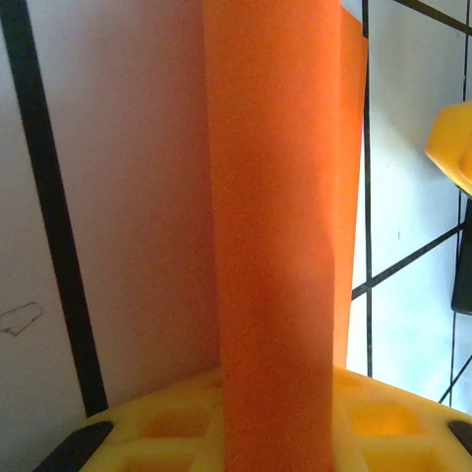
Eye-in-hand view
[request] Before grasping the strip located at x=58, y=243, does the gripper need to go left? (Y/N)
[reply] Y
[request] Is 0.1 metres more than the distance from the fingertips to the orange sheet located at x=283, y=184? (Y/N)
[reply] Y
